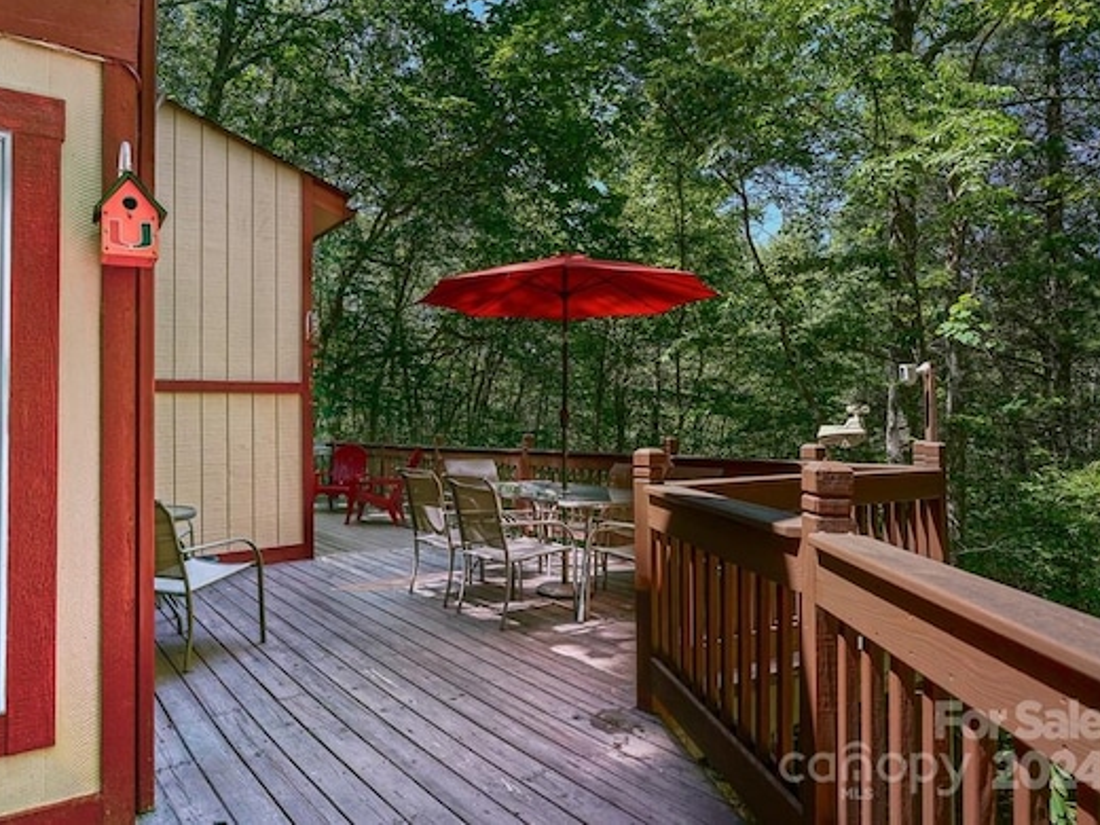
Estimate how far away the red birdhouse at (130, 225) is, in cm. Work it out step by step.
Edge pixels: (130, 171), (130, 267)
True size ≈ 29.1 cm
Apparent size = 267 − 171 = 96 px
Focal length ≈ 720 px
Distance from the camera = focal length × true size ÷ apparent size = 720 × 29.1 ÷ 96 = 218.2 cm
